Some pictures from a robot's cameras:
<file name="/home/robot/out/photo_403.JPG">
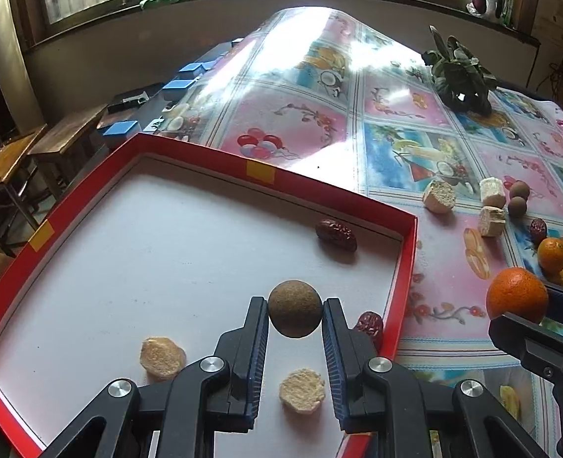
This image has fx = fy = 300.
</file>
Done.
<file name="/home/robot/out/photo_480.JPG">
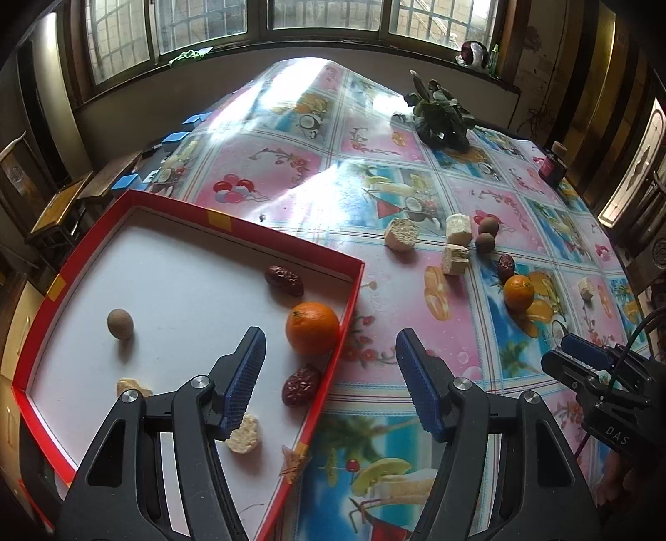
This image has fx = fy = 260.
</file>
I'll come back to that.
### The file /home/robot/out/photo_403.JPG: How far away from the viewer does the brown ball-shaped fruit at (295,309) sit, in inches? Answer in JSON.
{"value_in": 4.4}

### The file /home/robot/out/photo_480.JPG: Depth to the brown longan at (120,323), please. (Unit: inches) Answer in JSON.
{"value_in": 5.4}

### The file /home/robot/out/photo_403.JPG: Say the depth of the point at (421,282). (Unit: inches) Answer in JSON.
{"value_in": 8.0}

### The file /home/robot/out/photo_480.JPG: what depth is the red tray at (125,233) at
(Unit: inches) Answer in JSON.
{"value_in": 8.0}

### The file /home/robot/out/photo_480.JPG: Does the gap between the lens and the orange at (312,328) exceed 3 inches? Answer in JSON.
{"value": true}

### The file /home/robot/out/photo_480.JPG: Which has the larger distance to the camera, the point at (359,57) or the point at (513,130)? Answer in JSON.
{"value": "point at (513,130)"}

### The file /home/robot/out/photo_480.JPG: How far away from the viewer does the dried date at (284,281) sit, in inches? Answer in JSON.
{"value_in": 7.1}

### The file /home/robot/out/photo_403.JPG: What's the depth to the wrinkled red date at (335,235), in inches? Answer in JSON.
{"value_in": 8.2}

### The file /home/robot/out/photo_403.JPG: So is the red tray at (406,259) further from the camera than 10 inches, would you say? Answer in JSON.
{"value": false}

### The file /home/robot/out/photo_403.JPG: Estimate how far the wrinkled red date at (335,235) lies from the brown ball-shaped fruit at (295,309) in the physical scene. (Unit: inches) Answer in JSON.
{"value_in": 4.1}

